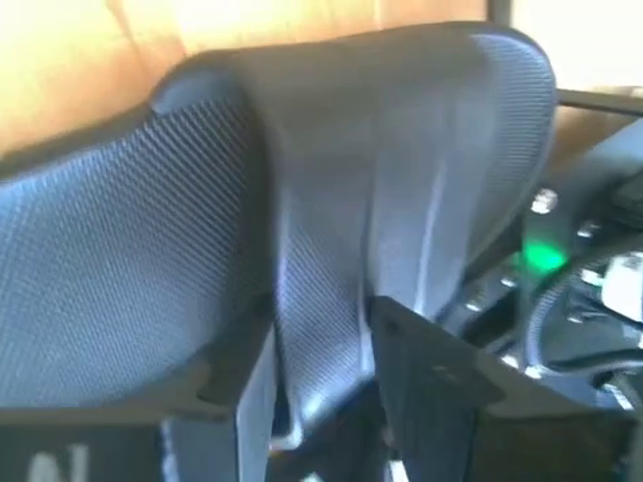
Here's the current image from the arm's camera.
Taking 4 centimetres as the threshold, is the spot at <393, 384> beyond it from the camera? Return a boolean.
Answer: True
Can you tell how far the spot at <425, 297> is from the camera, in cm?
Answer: 14.8 centimetres
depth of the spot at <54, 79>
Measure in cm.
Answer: 10.3 centimetres
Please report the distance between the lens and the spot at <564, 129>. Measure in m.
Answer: 0.204 metres
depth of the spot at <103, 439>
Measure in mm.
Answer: 34 millimetres
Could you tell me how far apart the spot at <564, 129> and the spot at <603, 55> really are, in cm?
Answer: 4.8 centimetres
